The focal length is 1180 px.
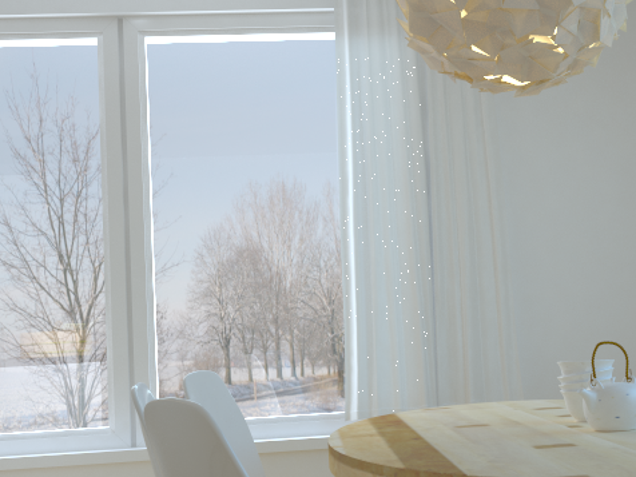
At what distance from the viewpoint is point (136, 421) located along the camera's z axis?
529cm

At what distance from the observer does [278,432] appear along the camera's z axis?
5.29m

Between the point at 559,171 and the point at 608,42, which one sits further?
the point at 559,171

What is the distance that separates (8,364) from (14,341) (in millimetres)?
100

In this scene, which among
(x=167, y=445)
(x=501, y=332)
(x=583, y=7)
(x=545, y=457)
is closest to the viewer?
(x=167, y=445)

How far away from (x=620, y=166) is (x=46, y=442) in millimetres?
2835

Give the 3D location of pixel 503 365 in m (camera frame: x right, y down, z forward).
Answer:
(0.82, 0.56, 5.19)

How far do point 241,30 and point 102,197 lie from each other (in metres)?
0.98

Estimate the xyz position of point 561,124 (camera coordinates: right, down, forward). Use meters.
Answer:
(1.12, -0.52, 5.36)

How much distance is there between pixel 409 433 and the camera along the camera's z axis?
3016mm

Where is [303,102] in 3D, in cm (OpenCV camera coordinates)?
(-6, -62, 545)

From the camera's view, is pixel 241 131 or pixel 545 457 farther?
pixel 241 131

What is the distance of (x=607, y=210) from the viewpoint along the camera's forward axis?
533 cm

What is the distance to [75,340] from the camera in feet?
17.5

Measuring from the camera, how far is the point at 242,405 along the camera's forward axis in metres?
5.33

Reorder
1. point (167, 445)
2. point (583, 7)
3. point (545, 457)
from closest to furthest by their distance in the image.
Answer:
point (167, 445) < point (545, 457) < point (583, 7)

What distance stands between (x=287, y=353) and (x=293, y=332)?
3.9 inches

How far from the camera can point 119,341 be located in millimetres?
5318

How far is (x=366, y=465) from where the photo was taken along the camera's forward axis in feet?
8.02

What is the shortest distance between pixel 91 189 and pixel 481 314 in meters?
1.82

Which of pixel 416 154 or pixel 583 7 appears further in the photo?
pixel 416 154

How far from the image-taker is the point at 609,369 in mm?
3011

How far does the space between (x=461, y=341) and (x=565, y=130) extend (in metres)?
1.09
